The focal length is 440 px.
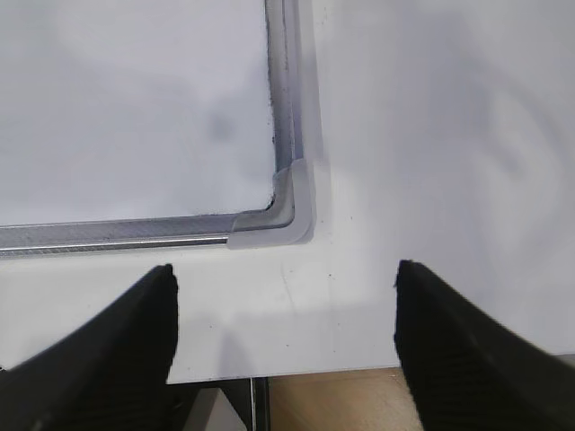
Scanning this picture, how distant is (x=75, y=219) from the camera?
253 mm

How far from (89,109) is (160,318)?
0.655 ft

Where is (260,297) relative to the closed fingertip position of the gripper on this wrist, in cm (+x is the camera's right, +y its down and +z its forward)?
(-1.6, 3.2, 13.6)

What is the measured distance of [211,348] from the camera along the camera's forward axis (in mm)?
252

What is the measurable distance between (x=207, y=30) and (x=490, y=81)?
18.1cm

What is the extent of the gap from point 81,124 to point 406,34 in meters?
0.209

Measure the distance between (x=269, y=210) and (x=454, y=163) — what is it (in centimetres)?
11.8

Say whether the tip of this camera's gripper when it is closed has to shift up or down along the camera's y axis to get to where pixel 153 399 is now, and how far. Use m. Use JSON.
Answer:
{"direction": "down", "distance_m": 0.020}

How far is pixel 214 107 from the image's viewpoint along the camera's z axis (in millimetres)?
266

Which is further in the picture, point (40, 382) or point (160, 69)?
point (160, 69)

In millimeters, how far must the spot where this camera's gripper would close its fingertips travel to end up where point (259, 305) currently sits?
142

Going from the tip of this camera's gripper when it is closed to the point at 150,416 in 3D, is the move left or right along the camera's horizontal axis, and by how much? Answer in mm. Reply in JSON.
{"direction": "left", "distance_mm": 30}

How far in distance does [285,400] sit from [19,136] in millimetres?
841

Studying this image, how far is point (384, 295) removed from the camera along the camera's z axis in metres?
0.260

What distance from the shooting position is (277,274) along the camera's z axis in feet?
0.853

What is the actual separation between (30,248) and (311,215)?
0.157 meters

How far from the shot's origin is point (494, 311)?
0.260 m

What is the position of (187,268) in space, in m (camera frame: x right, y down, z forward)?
(-0.060, 0.041, 0.259)

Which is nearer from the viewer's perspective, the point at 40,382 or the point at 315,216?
the point at 40,382

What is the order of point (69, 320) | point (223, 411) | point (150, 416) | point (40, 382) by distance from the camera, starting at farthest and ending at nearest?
point (223, 411) → point (69, 320) → point (150, 416) → point (40, 382)

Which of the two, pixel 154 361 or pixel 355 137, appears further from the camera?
pixel 355 137

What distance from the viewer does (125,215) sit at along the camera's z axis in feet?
0.833

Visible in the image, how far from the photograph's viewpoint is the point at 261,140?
0.263 meters

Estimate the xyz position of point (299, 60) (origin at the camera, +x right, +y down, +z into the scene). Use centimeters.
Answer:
(0.6, -8.7, 27.9)

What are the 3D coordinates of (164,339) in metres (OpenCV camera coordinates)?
(-0.030, 0.034, 0.108)

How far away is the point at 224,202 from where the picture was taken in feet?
0.840

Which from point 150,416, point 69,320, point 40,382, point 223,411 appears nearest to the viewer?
point 40,382
